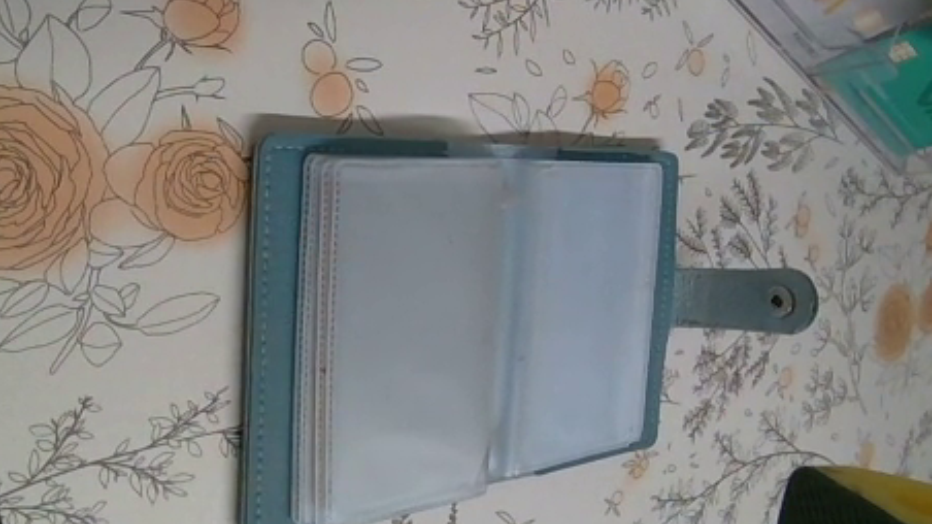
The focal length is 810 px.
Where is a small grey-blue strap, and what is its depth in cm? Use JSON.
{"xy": [716, 300], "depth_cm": 27.9}
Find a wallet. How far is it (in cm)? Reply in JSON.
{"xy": [462, 310], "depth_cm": 22.0}
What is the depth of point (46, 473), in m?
0.176
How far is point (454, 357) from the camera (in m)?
0.219
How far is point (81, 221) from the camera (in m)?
0.175
